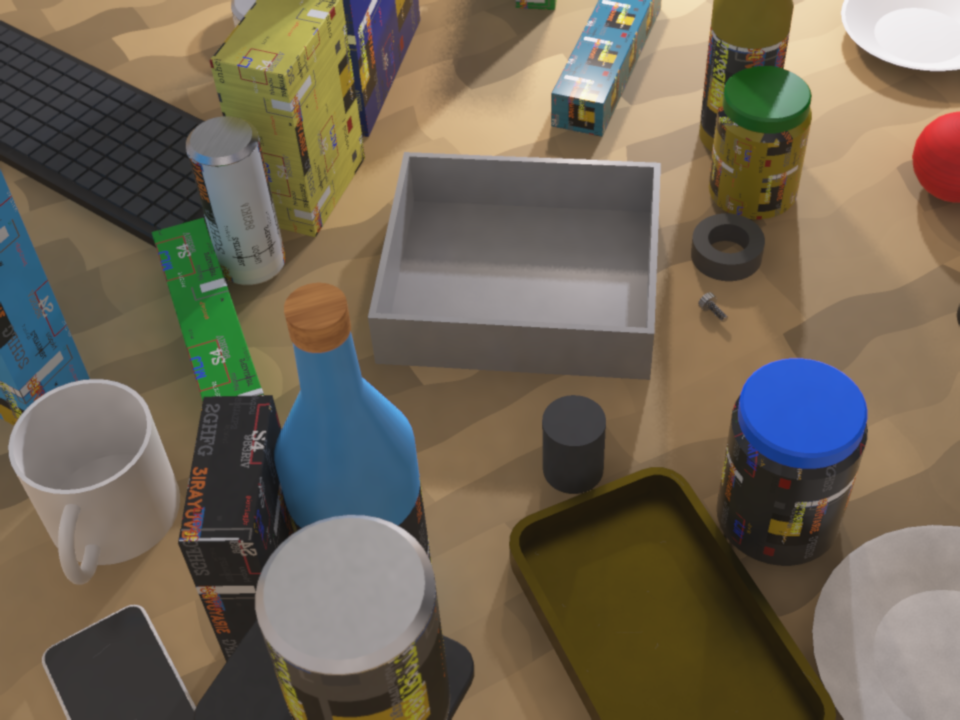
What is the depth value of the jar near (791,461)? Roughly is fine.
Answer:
From the lens, the jar near (791,461) is about 0.79 meters away.
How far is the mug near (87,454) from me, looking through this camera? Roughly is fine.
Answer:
The mug near (87,454) has a depth from the camera of 0.94 meters.
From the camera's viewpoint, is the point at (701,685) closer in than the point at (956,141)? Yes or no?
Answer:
yes
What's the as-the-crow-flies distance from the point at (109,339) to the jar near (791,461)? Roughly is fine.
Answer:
Between the point at (109,339) and the jar near (791,461), the distance is 0.53 meters.
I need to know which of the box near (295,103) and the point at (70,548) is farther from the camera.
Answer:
Between the box near (295,103) and the point at (70,548), the one lying at greater depth is the box near (295,103).
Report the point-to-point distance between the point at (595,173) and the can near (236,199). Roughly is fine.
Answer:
A string stretched from the point at (595,173) to the can near (236,199) would measure 0.28 meters.
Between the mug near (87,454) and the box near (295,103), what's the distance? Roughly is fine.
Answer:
The actual distance between the mug near (87,454) and the box near (295,103) is close to 0.30 meters.
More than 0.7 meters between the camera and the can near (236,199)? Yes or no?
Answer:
yes
